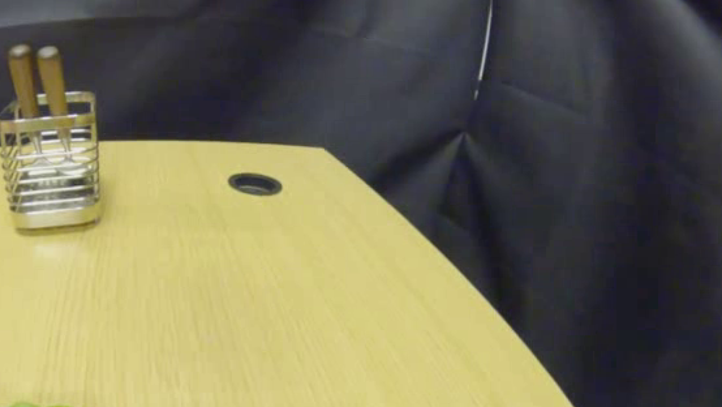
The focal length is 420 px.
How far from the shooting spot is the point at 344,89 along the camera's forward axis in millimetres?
723

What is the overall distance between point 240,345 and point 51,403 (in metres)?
0.112

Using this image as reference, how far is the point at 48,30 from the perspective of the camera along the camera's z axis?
45.2cm

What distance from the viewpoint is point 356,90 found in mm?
730

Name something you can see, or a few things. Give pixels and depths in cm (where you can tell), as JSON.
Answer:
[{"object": "wooden table", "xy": [213, 330], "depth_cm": 22.3}, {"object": "wire holder", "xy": [48, 163]}]

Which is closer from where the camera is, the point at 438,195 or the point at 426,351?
the point at 426,351

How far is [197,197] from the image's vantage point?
39.9cm

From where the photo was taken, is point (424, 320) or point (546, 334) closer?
point (424, 320)

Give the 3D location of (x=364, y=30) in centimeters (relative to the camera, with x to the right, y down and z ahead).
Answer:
(3.4, -34.9, 68.6)

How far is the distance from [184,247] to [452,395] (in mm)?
232

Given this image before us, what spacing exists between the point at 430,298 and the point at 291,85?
0.504 metres

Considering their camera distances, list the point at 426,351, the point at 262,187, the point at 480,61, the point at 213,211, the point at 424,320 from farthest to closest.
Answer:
the point at 480,61
the point at 262,187
the point at 213,211
the point at 424,320
the point at 426,351

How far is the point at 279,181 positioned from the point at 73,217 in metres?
0.259

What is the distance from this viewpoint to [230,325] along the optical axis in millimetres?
232

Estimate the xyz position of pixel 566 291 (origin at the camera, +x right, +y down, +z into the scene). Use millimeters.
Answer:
(353, 135, 621)

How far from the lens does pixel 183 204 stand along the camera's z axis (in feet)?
1.242

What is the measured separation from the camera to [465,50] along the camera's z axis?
2.452 ft

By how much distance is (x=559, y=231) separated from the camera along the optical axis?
0.640 meters
